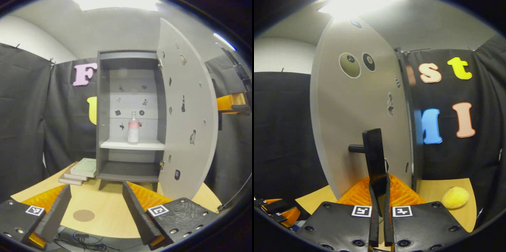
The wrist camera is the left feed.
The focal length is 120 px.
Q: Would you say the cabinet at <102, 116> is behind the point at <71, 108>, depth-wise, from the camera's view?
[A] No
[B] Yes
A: [A]
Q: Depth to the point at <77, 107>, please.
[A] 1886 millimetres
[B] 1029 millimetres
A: [B]
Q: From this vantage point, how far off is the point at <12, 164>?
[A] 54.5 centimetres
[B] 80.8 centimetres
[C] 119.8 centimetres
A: [A]
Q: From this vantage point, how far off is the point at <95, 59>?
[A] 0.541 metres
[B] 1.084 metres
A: [B]
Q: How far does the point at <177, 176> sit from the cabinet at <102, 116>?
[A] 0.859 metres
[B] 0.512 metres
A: [B]
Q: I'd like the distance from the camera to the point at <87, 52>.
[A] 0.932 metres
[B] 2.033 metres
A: [B]
